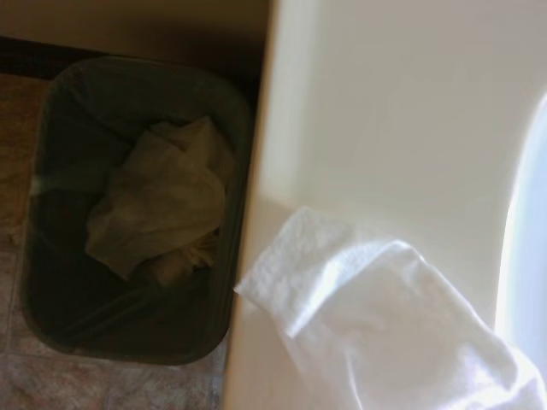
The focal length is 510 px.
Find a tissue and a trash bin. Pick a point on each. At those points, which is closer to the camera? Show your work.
Tissue: at (385, 325), depth ~ 20.0 cm
Trash bin: at (129, 206), depth ~ 75.7 cm
Depths: 20.0 < 75.7
Closer: tissue
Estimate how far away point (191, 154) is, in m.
0.813
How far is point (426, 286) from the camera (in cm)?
20.0
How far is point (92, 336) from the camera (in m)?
0.661
